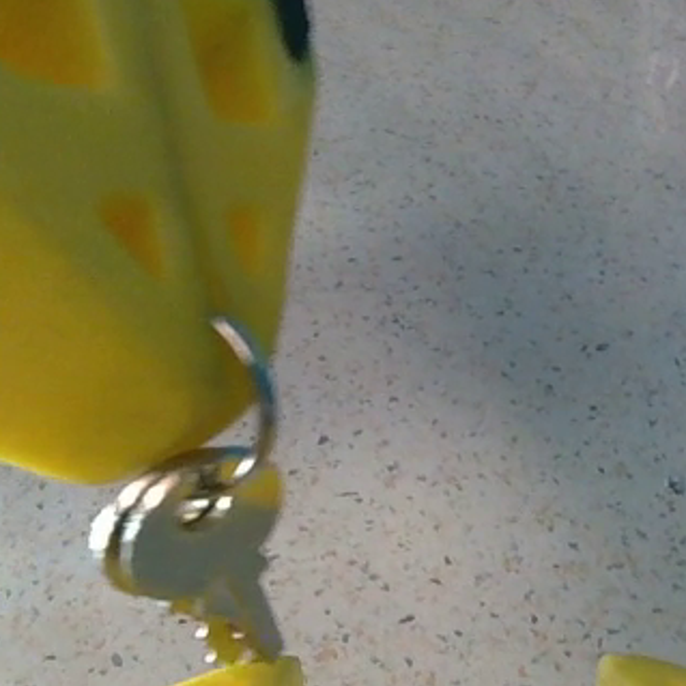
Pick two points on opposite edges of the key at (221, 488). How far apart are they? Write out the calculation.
True span ≈ 1.2 cm
Edges: (120, 490), (277, 488)
Span in the image = sqrt((277 - 120)^2 + (490 - 488)^2) = 157 px
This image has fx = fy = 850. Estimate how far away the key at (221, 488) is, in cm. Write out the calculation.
Distance = focal length * true span / span in the image = 850 * 1.2 / 157 = 6.5 cm
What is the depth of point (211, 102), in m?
0.072
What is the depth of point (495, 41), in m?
0.475
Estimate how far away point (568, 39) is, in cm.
47.1
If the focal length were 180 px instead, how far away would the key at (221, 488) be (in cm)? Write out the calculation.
Distance = focal length * true span / span in the image = 180 * 1.2 / 157 = 1.4 cm
